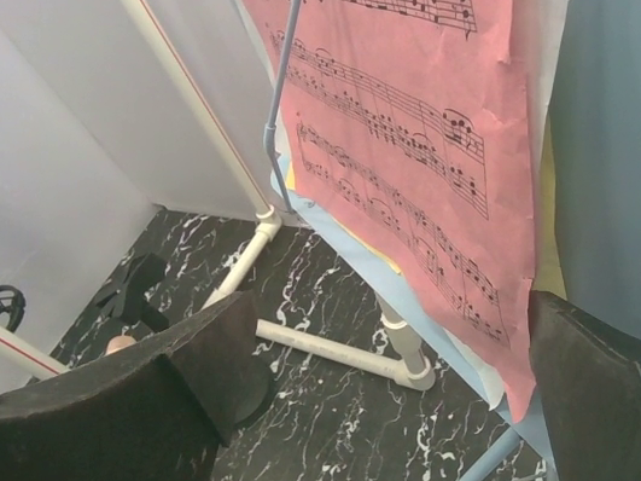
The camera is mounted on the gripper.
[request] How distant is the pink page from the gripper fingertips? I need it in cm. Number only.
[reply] 6.3
